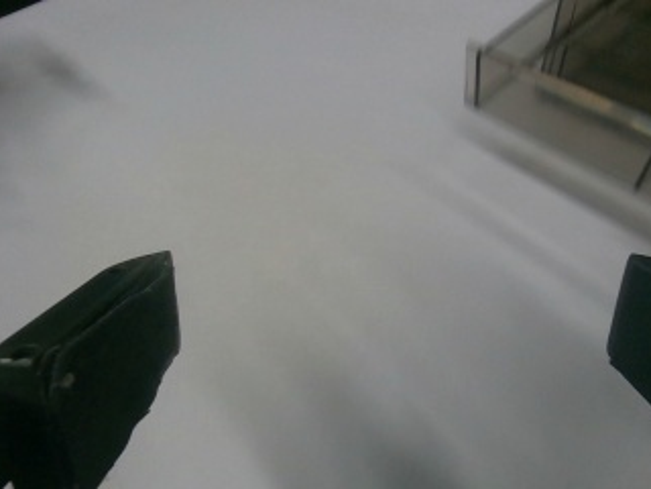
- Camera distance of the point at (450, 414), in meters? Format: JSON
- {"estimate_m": 0.152}
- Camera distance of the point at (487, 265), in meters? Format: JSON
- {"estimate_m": 0.183}
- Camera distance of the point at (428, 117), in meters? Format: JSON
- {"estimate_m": 0.246}
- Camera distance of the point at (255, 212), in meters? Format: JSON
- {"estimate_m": 0.228}
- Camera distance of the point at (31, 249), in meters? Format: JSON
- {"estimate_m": 0.242}
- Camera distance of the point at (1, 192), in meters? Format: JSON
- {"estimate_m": 0.277}
